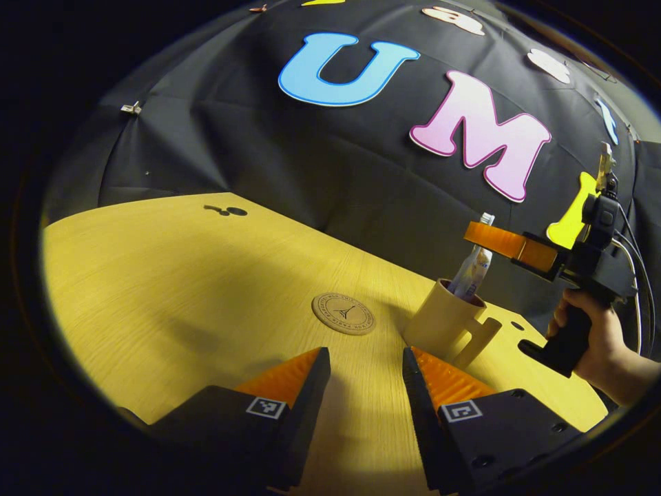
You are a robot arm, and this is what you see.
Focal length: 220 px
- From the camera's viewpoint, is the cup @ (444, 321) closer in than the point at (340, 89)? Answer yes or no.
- Yes.
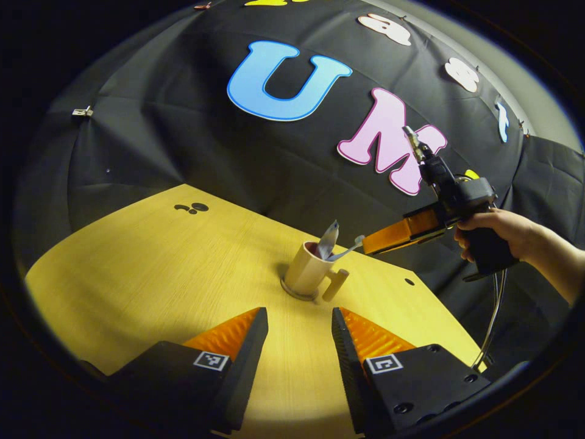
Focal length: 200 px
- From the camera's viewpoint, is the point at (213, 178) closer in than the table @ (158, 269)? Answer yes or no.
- No.
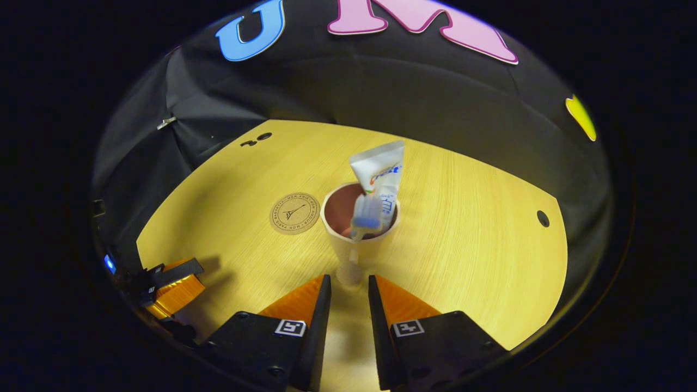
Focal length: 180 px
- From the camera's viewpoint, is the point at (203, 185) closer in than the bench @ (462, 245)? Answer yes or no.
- No.
